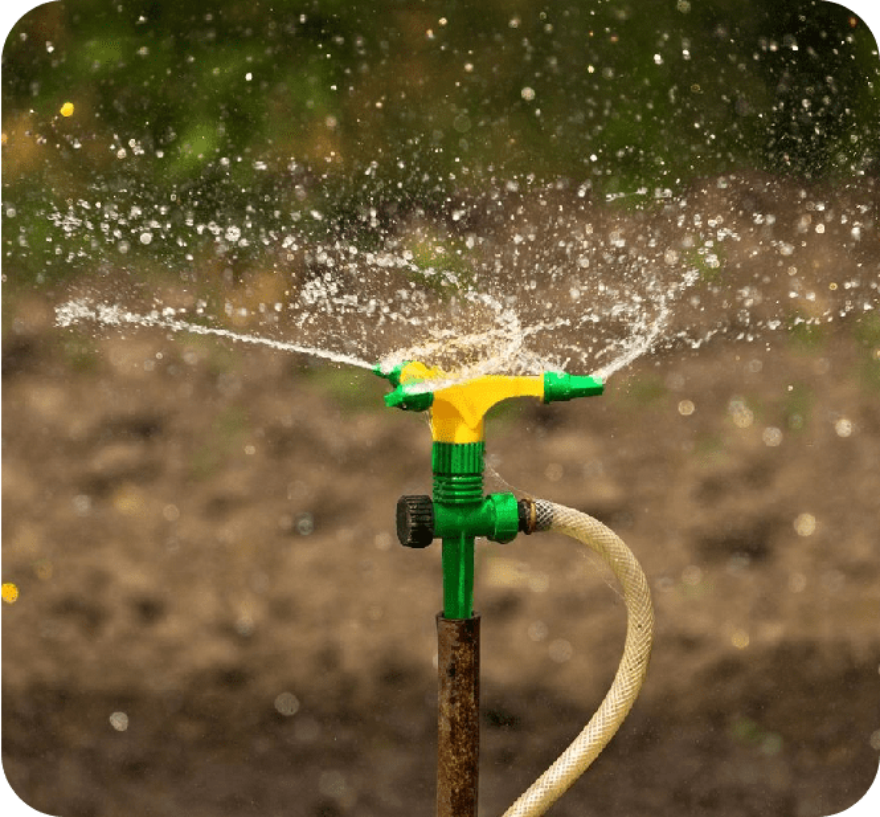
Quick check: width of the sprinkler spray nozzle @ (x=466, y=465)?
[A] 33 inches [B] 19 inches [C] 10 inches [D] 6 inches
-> D
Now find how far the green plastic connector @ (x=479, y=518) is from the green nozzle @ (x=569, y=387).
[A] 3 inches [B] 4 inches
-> B
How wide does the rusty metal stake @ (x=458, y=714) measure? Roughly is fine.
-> 1 inch
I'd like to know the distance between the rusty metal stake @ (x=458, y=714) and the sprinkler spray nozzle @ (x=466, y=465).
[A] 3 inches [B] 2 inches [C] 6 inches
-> C
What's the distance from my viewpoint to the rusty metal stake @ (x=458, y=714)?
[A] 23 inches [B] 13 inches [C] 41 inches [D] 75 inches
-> C
